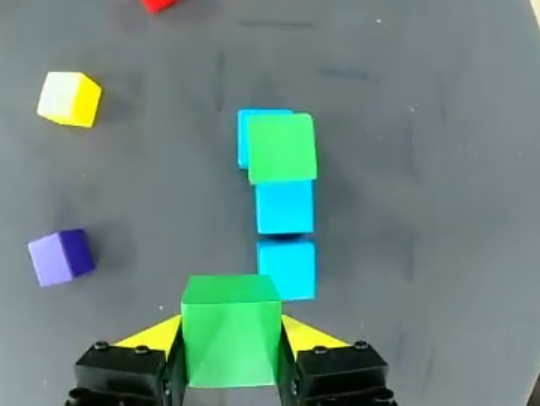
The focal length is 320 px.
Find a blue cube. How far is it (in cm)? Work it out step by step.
Location: (287, 261)
Edge pixels: (286, 241), (286, 300)
Apparent span = 300 - 241 = 59 px
True span ≈ 3.2 cm
Depth = focal length · true span / apparent span = 320 · 3.2 / 59 = 17.4 cm
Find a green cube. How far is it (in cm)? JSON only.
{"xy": [228, 312], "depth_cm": 8.6}
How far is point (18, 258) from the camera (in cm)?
20.0
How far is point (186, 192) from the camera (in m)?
0.195
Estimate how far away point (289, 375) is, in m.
0.075
